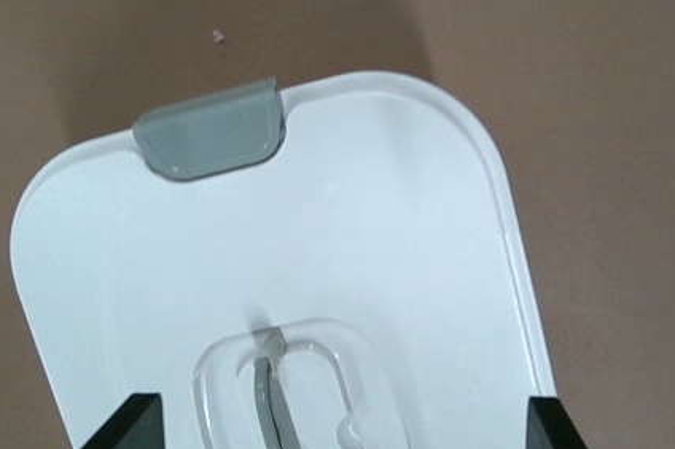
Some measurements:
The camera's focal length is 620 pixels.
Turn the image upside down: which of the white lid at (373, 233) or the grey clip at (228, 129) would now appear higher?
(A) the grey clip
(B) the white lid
B
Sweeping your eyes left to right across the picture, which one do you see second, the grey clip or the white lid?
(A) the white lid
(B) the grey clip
A
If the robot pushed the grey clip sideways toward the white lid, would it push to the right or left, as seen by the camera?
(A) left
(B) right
B
